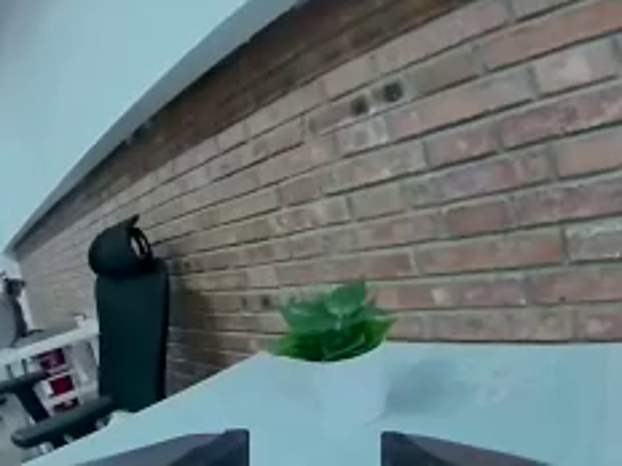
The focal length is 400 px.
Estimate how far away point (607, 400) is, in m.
0.374
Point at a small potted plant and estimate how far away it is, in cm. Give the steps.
Position in the image: (336, 328)
Endpoints: (327, 409), (337, 289)
Size in pixels = sqrt((337 - 327)^2 + (409 - 289)^2) = 120 px
True size: about 15.2 cm
Depth = focal length * true size / size in pixels = 400 * 15.2 / 120 = 50.7 cm
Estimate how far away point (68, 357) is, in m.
1.593
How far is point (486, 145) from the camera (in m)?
0.573
